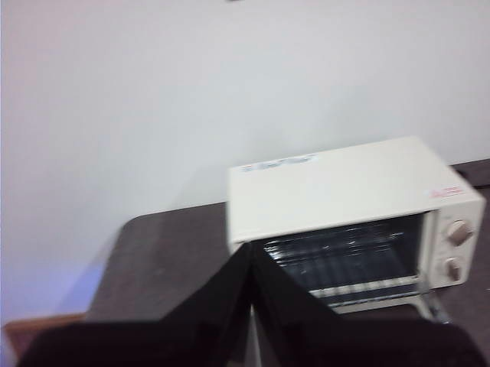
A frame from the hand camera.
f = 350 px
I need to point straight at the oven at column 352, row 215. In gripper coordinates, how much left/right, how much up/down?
right by 0.14 m; down by 0.14 m
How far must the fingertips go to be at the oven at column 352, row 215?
approx. 0.40 m
